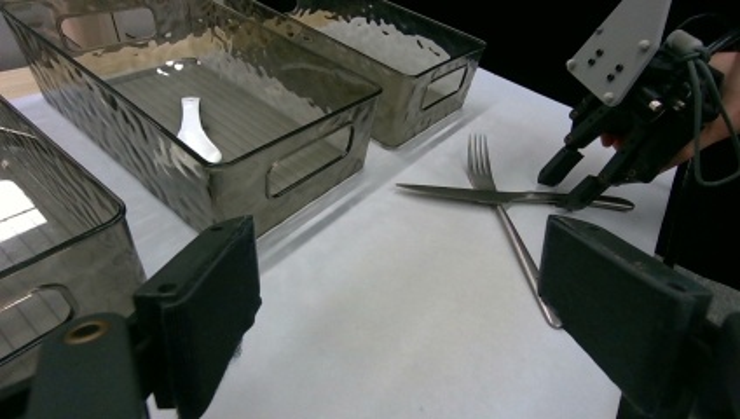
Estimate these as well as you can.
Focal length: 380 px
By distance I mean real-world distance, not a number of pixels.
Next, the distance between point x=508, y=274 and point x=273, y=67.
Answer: Best guess: 27.6 centimetres.
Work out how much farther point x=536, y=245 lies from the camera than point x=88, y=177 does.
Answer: It's 13.0 centimetres farther away.
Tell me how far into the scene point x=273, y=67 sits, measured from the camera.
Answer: Around 35.5 centimetres.
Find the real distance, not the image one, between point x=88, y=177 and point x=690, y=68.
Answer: They're about 35.5 centimetres apart.
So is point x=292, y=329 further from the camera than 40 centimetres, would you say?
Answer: nope
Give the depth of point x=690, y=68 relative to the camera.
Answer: Maybe 24.4 centimetres.
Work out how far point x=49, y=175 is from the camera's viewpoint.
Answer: That's 22.5 centimetres.
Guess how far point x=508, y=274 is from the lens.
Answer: Looks like 28.0 centimetres.
